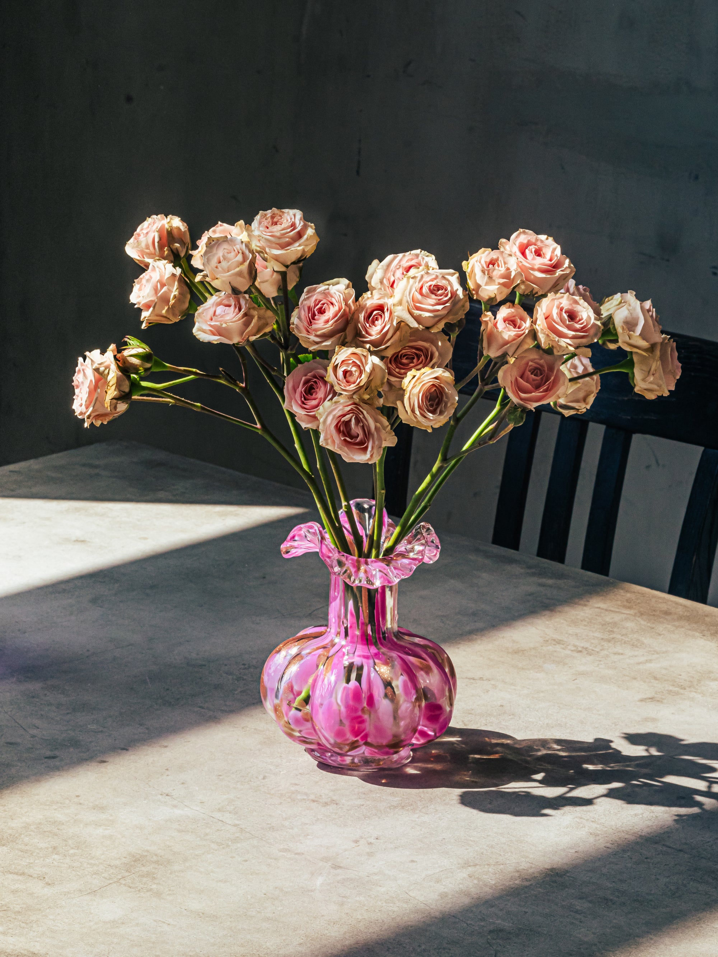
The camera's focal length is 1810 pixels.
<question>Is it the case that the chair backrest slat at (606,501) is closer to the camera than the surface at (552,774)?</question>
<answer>No.</answer>
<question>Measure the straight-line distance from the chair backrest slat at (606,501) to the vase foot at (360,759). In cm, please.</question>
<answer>54.6</answer>
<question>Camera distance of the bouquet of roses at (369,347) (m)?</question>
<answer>1.182</answer>
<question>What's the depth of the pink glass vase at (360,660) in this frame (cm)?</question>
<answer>127.1</answer>
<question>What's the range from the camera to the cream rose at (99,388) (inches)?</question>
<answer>48.4</answer>
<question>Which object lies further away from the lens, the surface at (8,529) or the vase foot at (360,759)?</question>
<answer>surface at (8,529)</answer>
